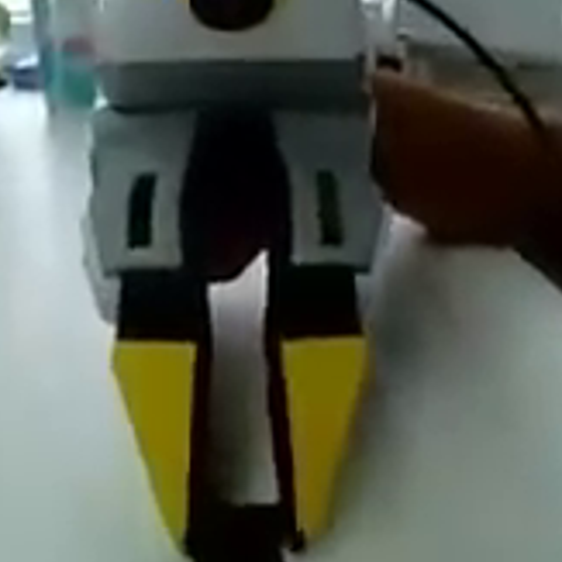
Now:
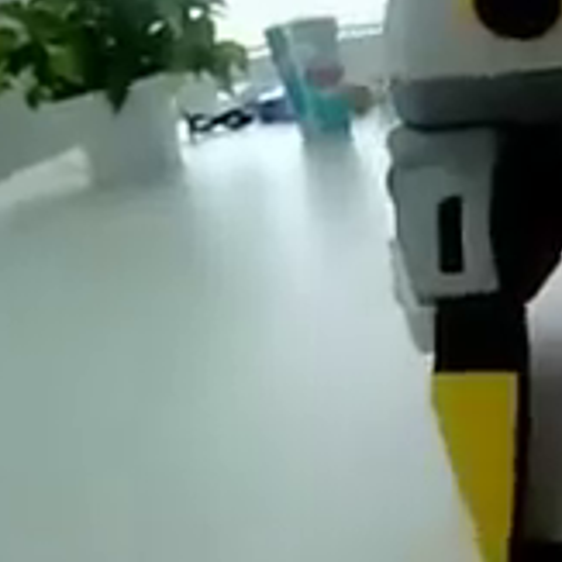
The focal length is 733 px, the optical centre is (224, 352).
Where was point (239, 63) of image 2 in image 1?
[0, 26]
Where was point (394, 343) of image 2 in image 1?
[88, 311]
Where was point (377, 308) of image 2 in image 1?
[88, 273]
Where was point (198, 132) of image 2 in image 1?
out of view
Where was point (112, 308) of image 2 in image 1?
out of view
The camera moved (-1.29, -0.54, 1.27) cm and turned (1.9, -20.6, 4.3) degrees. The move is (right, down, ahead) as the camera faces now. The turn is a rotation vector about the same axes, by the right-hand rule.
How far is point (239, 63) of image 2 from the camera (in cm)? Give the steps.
In image 1: (0, 26)
Lens distortion: too large to triangulate
Depth by eye: about 95.3 cm
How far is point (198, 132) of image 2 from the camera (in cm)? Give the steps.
In image 1: out of view, so can't triangulate
Depth by eye: about 130.9 cm
